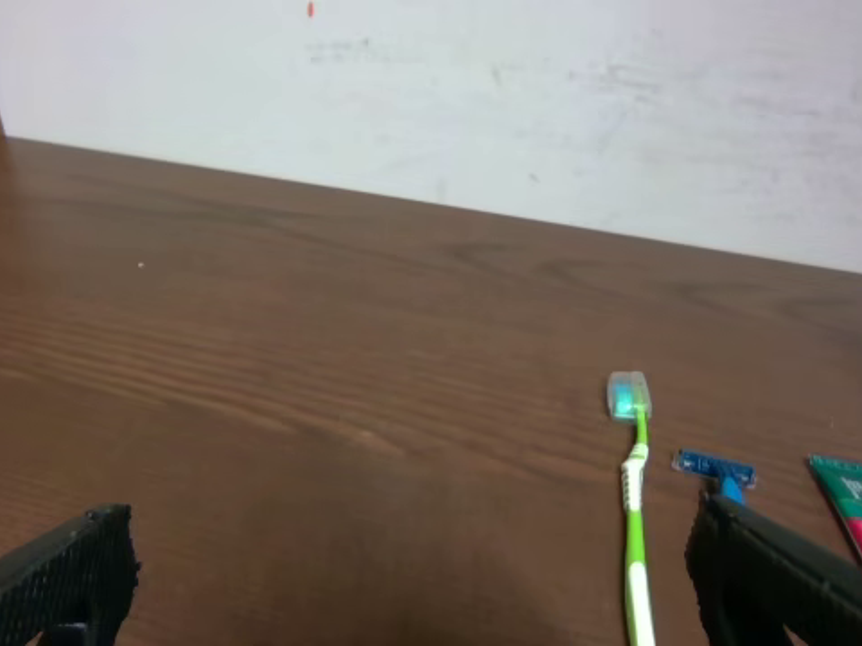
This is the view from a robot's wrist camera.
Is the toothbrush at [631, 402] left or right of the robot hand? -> Right, judging by the image.
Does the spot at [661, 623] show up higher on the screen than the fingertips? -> No.
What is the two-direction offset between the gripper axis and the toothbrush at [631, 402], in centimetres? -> The gripper should go 14.0 centimetres right and 12.7 centimetres down.
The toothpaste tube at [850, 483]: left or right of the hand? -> That's right.
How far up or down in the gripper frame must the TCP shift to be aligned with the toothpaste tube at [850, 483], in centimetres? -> You'd move 14.5 centimetres down.
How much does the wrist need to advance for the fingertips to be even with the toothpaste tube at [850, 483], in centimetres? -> Something like 17.5 centimetres.
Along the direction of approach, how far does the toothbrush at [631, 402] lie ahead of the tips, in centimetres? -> Still 22.8 centimetres.
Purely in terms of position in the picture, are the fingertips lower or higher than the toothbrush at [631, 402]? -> In the picture, the fingertips appear lower than the toothbrush at [631, 402].
